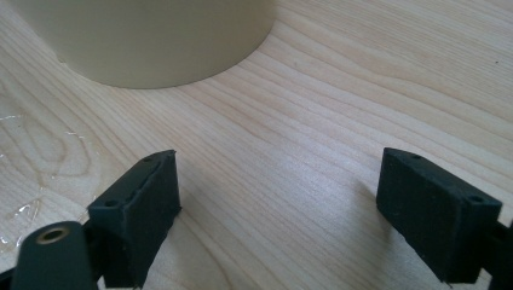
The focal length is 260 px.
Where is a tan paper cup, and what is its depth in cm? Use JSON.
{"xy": [134, 44], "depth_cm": 10.4}
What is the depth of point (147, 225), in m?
0.067
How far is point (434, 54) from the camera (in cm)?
14.1
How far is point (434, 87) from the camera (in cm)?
13.0
